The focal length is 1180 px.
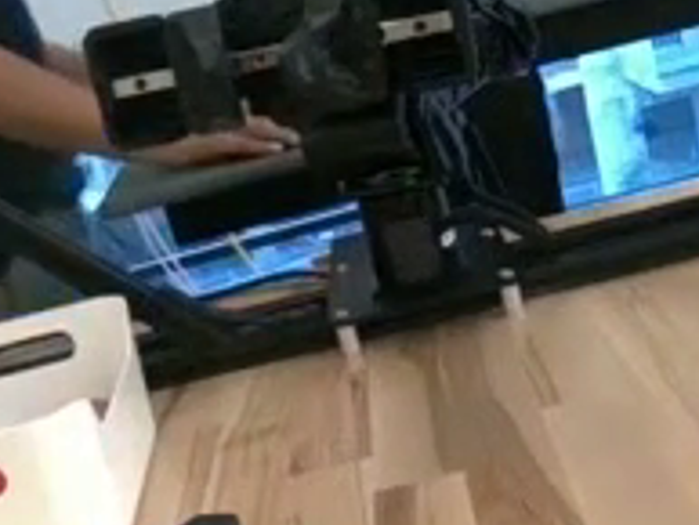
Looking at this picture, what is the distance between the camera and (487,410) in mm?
602

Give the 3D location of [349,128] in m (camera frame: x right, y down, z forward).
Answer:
(0.001, -0.078, 0.706)

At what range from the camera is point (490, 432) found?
0.577m

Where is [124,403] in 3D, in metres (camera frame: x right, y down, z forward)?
(-0.116, 0.075, 0.618)

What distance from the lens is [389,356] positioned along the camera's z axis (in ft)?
2.349

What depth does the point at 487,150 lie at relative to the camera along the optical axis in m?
1.102

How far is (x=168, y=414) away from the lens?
2.355 feet

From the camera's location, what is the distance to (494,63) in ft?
1.970

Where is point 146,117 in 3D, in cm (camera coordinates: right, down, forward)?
(-9.9, -7.1, 59.9)

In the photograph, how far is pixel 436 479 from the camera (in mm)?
540

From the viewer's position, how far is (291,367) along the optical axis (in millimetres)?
738

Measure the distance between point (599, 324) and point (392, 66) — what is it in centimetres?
20.7

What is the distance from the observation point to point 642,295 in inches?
27.54
